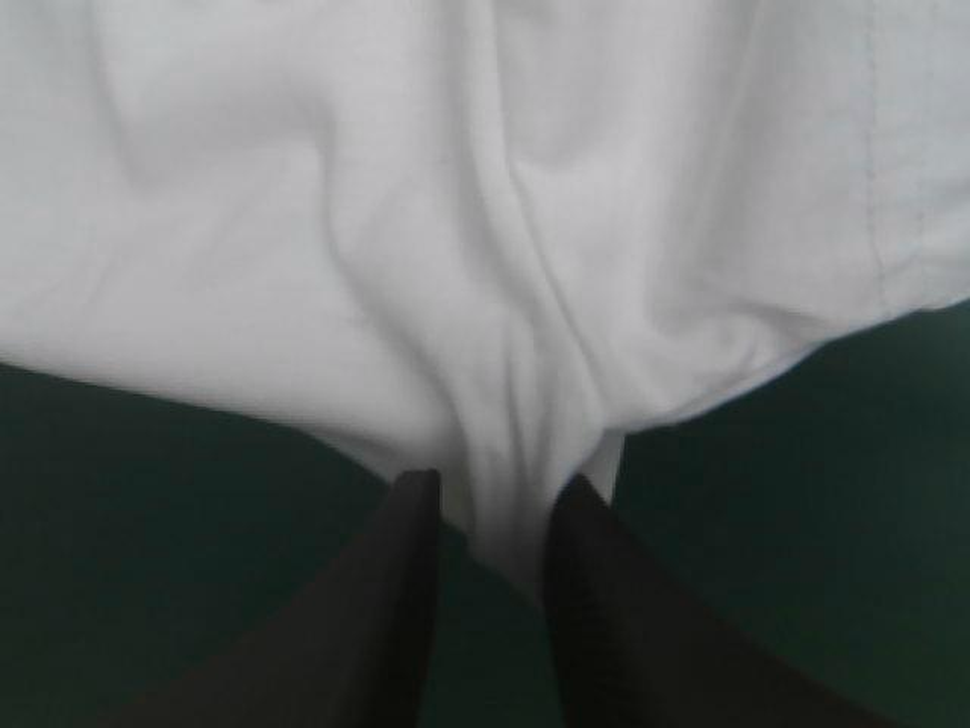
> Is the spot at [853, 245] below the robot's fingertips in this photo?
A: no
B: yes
A
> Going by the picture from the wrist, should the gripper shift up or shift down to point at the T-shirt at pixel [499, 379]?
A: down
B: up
B
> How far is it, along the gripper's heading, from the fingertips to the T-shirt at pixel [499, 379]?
0.4 inches
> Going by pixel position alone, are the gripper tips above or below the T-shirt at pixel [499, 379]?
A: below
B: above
A
